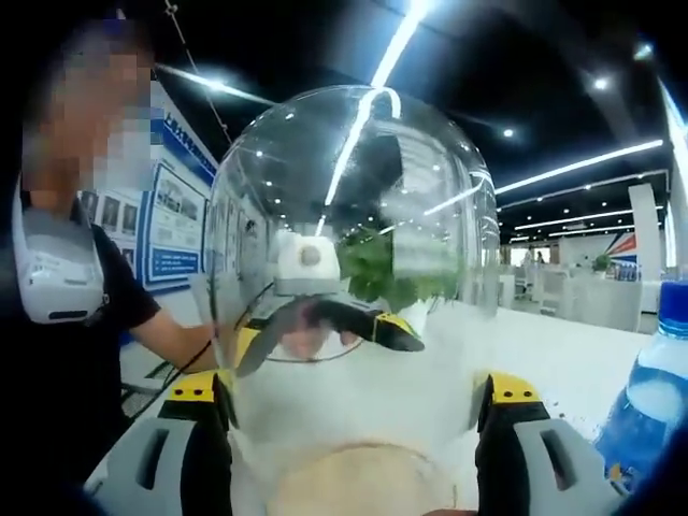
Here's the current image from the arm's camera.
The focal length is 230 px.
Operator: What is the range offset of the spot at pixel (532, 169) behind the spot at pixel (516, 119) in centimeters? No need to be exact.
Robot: 74 cm
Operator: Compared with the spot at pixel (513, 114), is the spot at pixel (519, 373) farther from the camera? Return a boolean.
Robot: False
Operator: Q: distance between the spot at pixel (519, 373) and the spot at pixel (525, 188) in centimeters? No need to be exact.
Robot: 422 cm
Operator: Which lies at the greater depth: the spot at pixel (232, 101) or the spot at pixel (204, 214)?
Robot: The spot at pixel (204, 214)
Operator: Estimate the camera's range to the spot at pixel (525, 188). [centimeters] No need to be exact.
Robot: 305 cm
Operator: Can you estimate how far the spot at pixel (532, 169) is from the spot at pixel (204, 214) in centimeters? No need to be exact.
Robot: 491 cm
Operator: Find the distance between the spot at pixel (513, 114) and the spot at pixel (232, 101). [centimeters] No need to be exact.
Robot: 332 cm
